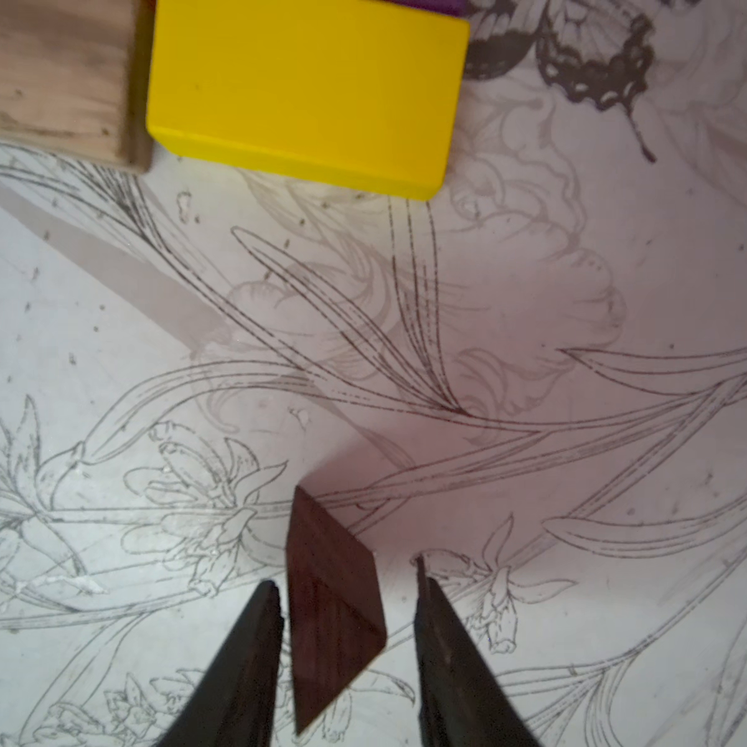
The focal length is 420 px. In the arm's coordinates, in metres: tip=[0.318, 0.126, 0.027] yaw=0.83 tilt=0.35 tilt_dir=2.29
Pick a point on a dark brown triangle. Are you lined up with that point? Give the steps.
Dark brown triangle: at (338, 620)
Where the gripper would land: (348, 606)
Error right in the picture ≈ -0.003 m
Error up in the picture ≈ 0.003 m
Picture right, in the arm's axes = (cos(yaw), sin(yaw)) = (cos(0.83), sin(0.83)) = (0.675, 0.738)
Picture up, in the arm's axes = (-sin(yaw), cos(yaw)) = (-0.738, 0.675)
Move = error right · picture right + error up · picture up = -0.003 · (0.675, 0.738) + 0.003 · (-0.738, 0.675) = (-0.004, 0.000) m
Goal = tip + move = (0.318, 0.126) + (-0.004, 0.000) = (0.314, 0.126) m
Distance to move = √((-0.004)² + 0.000²) = 0.004 m
Lined up (within 0.02 m)? 0.004 < 0.02, so yes
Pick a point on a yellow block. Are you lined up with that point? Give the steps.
Yellow block: at (309, 89)
Where the gripper would land: (348, 606)
Error right in the picture ≈ -0.010 m
Error up in the picture ≈ 0.102 m
Picture right, in the arm's axes = (cos(yaw), sin(yaw)) = (cos(0.83), sin(0.83)) = (0.675, 0.738)
Picture up, in the arm's axes = (-sin(yaw), cos(yaw)) = (-0.738, 0.675)
Move = error right · picture right + error up · picture up = -0.010 · (0.675, 0.738) + 0.102 · (-0.738, 0.675) = (-0.082, 0.061) m
Goal = tip + move = (0.318, 0.126) + (-0.082, 0.061) = (0.236, 0.187) m
Distance to move = √((-0.082)² + 0.061²) = 0.102 m
Lined up (within 0.02 m)? 0.102 ≥ 0.02, so no
